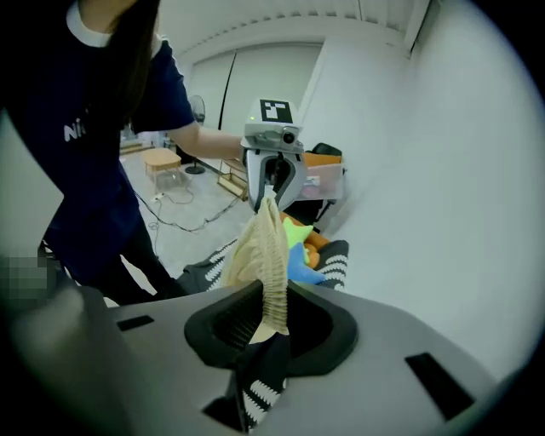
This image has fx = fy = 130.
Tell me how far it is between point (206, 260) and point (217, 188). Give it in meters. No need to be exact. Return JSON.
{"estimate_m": 1.6}
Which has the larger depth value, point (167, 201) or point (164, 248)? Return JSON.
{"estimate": "point (167, 201)"}
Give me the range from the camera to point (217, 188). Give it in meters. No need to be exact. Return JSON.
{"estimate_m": 2.0}
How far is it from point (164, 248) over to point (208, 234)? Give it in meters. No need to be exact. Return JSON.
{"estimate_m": 0.5}
